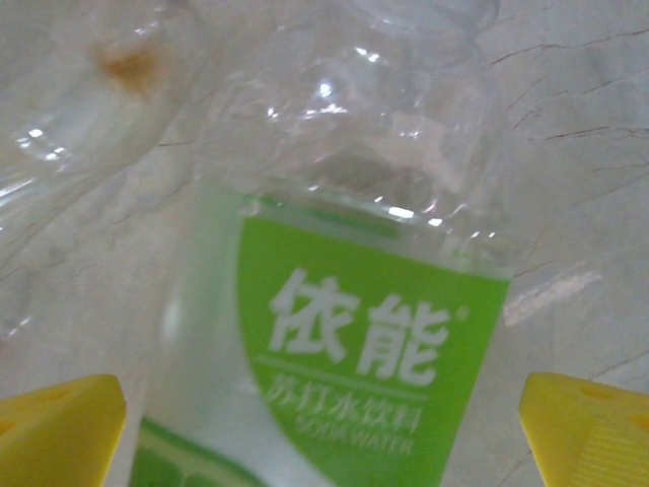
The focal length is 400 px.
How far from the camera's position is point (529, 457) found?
11.9 cm

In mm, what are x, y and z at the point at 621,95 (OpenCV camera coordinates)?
(80, -40, 105)

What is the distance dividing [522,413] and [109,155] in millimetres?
126

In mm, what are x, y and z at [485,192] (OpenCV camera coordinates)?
(46, -14, 109)

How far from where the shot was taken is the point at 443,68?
0.105 meters

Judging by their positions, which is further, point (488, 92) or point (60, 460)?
point (488, 92)

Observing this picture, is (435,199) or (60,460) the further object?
(435,199)

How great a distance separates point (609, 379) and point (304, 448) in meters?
0.103

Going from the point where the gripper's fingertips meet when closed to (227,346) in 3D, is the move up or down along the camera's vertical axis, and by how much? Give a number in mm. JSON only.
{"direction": "up", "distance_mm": 20}

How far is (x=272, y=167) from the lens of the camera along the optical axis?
0.359ft

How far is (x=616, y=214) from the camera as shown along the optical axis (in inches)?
4.27

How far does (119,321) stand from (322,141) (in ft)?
0.258

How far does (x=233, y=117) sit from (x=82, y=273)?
63 mm

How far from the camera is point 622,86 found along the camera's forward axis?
104 millimetres

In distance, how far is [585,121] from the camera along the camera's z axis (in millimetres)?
106

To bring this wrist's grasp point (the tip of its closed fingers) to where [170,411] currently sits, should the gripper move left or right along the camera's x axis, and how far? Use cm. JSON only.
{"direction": "left", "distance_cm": 2.4}

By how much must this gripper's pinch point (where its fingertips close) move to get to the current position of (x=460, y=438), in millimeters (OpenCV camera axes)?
(42, 23, 25)

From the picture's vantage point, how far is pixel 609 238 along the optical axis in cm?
10.9

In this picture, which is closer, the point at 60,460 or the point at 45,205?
the point at 60,460

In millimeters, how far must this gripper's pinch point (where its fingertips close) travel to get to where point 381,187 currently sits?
56

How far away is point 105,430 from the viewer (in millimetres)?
86

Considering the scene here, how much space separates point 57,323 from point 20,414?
0.172ft

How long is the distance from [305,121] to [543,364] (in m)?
0.097

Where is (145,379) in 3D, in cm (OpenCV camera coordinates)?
(-5.2, 4.1, 11.9)

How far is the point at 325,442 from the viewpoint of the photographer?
0.060 meters
